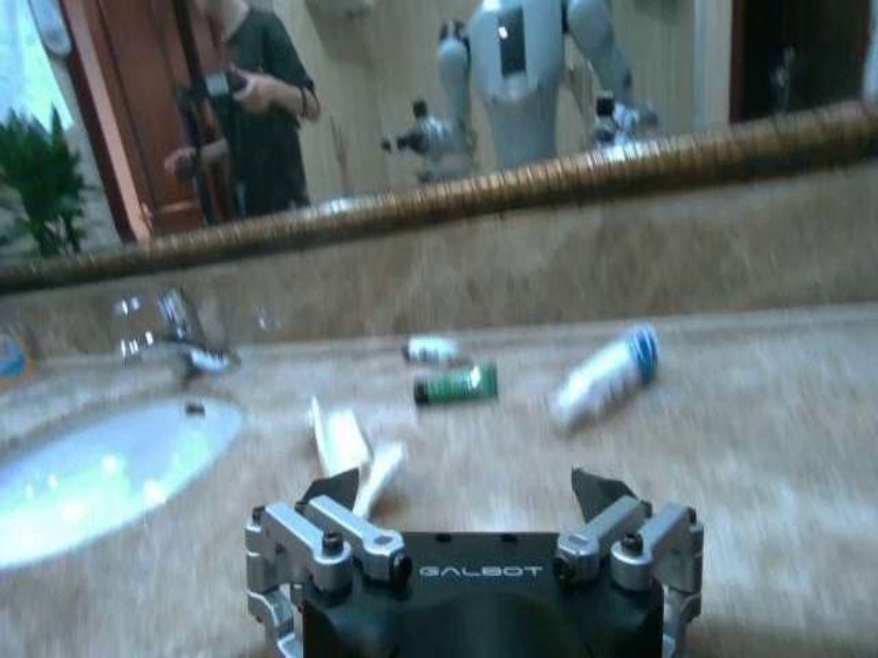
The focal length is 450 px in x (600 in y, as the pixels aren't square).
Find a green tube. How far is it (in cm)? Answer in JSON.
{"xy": [476, 383], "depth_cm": 52.9}
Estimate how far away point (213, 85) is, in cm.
159.3
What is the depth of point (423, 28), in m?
2.774
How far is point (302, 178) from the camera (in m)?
1.868
